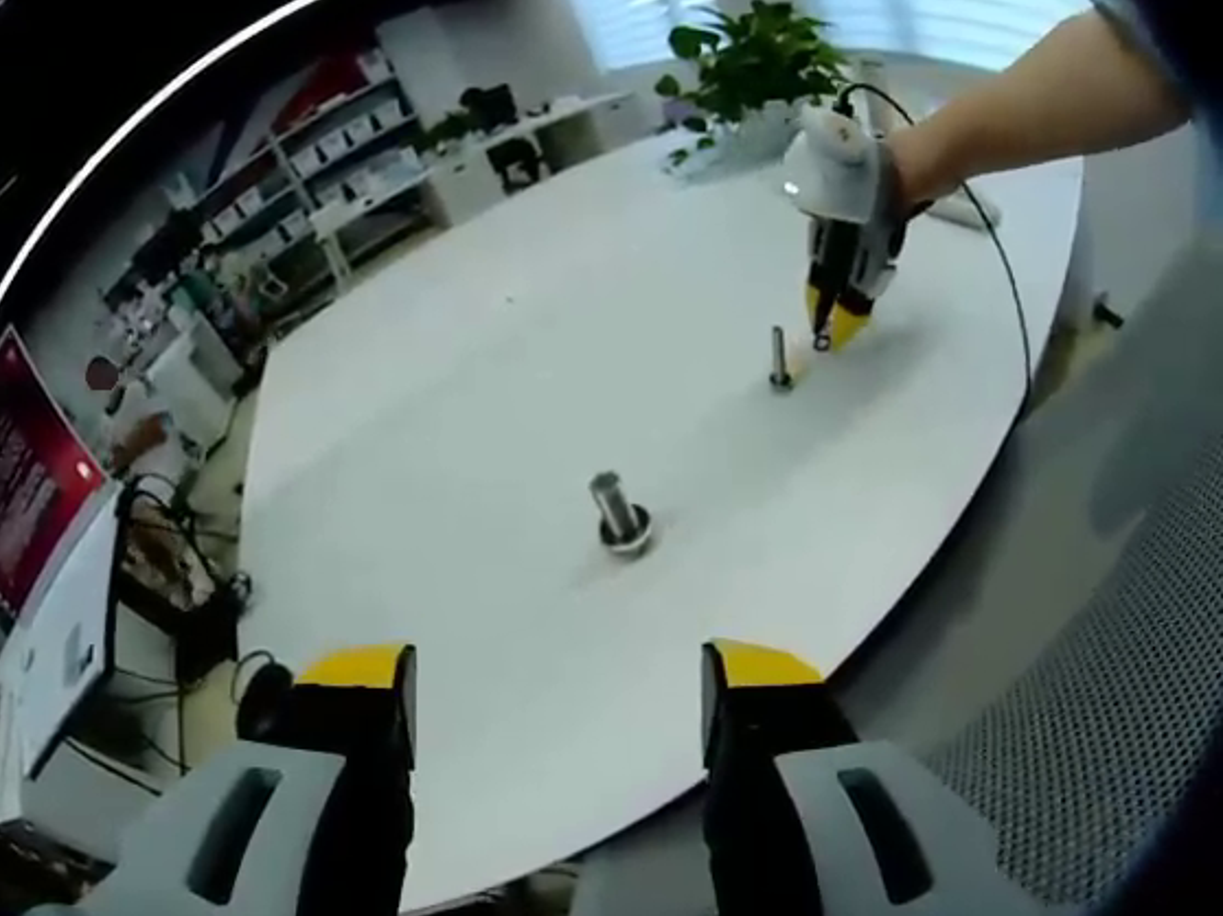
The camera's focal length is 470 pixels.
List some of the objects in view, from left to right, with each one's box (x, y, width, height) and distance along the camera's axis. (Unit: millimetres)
- white desk: [145, 327, 90, 124]; 2916 mm
- white desk: [241, 138, 840, 774]; 418 mm
- white desk: [318, 156, 186, 140]; 3164 mm
- green potted plant: [416, 110, 60, 43]; 3293 mm
- white desk: [465, 92, 177, 79]; 3520 mm
- silver metal bolt: [590, 471, 50, 70]; 292 mm

